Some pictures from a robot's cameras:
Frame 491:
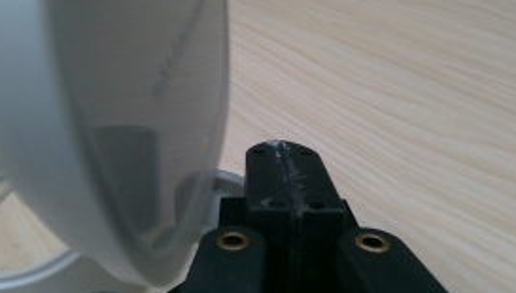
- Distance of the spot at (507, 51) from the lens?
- 12.0 in
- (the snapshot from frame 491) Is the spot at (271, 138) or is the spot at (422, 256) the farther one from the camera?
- The spot at (271, 138)
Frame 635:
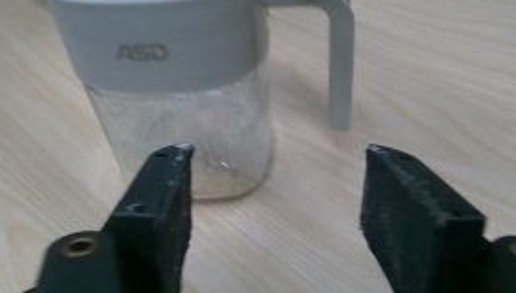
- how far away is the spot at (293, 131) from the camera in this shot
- 8.7 in
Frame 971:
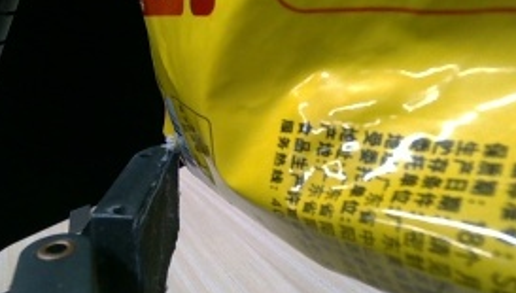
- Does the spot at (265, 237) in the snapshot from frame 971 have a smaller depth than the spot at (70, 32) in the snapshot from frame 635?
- No
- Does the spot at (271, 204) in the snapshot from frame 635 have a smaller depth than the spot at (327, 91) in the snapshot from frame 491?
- Yes
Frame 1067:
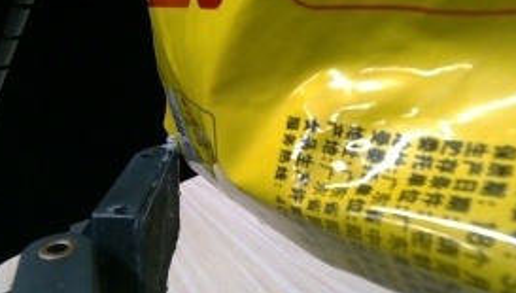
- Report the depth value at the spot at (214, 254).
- 12.7 in
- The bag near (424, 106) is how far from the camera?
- 2.6 in
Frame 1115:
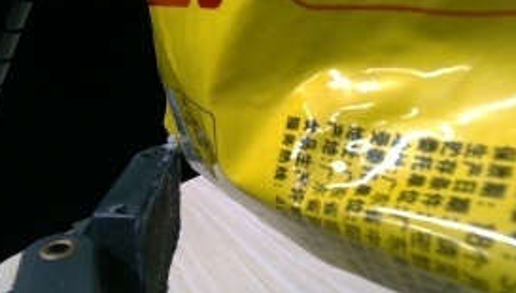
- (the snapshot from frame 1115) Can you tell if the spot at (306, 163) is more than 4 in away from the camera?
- No
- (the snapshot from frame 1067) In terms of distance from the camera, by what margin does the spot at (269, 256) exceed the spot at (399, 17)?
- 9.6 in
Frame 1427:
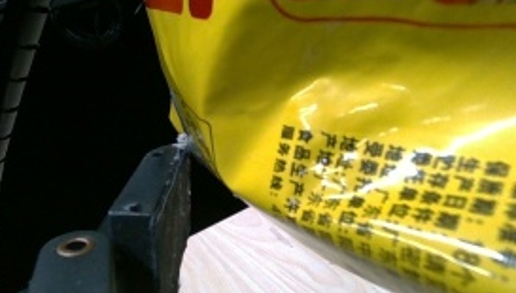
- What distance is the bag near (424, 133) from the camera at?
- 2.5 in
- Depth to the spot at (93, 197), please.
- 33.7 in
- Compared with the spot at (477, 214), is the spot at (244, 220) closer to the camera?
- No
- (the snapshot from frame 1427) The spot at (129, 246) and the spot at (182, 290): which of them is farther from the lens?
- The spot at (182, 290)
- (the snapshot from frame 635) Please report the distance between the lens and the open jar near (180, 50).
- 5.1 in
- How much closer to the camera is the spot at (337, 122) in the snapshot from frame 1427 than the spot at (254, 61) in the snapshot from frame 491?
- 9.6 in
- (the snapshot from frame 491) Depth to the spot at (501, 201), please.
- 8.4 in
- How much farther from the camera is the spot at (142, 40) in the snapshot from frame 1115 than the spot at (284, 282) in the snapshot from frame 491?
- 30.6 in
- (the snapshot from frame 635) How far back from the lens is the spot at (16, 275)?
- 6.6 in
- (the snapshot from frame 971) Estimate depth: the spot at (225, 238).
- 12.5 in
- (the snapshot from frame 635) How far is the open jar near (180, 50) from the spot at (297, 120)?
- 4.3 in
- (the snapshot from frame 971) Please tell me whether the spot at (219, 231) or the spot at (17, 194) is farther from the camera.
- The spot at (17, 194)
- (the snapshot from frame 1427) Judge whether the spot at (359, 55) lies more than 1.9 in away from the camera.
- Yes
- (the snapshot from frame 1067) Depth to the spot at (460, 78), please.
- 2.5 in
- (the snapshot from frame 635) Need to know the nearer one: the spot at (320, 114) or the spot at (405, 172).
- The spot at (405, 172)
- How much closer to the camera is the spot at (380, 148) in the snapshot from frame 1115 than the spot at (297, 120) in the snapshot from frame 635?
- 6.4 in
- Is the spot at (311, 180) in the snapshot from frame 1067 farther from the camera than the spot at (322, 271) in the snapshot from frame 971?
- No
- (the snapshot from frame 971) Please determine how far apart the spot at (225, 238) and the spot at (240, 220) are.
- 0.9 in
